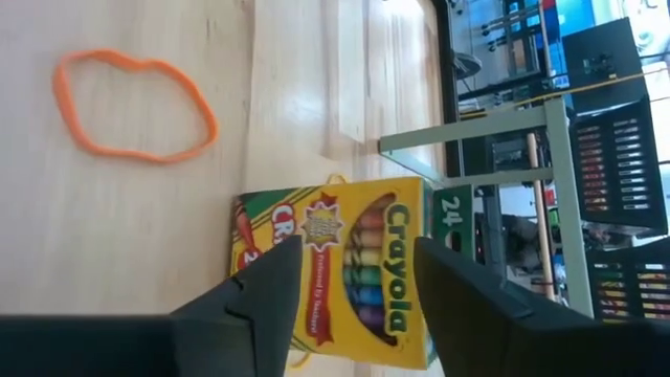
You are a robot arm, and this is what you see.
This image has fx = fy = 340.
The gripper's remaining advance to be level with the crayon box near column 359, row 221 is 3.7 cm.
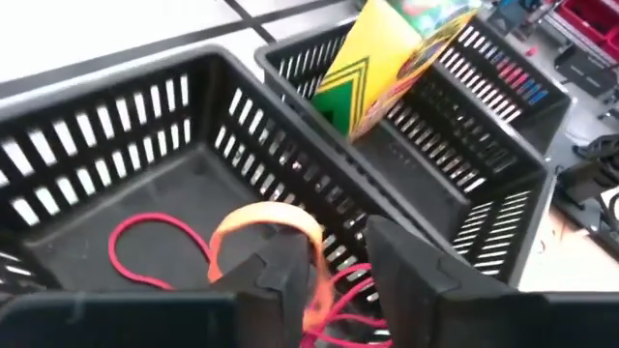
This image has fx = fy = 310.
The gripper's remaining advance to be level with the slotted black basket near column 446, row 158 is 11.5 cm.
